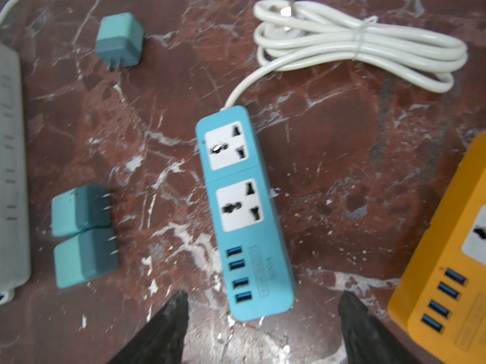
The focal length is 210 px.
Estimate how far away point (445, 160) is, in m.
0.171
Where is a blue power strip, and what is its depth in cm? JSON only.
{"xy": [259, 281], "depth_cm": 15.4}
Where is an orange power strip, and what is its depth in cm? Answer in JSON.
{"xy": [474, 272], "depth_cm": 13.0}
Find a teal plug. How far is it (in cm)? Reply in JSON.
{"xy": [120, 38], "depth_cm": 23.0}
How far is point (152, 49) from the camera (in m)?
0.253
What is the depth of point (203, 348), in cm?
18.2
